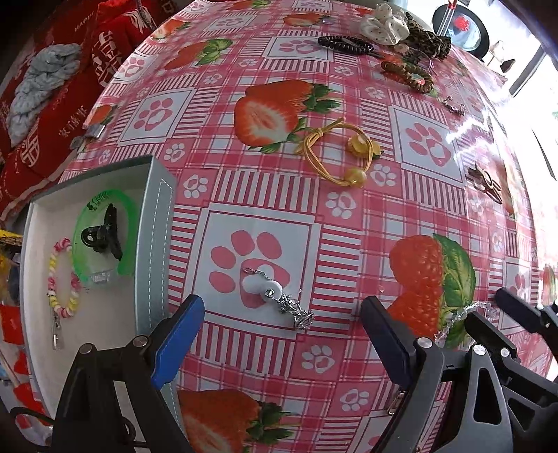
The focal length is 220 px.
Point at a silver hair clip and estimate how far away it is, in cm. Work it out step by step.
Pixel: (274, 293)
Edge pixels: (247, 268), (310, 326)
Size in pixels = sqrt((310 - 247)^2 + (326 - 268)^2) = 86 px
True size ≈ 5.0 cm
Depth = focal length * true size / size in pixels = 220 * 5.0 / 86 = 12.8 cm
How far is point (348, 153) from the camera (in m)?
0.14
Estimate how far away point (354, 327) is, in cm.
11.4
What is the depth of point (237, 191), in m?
0.13
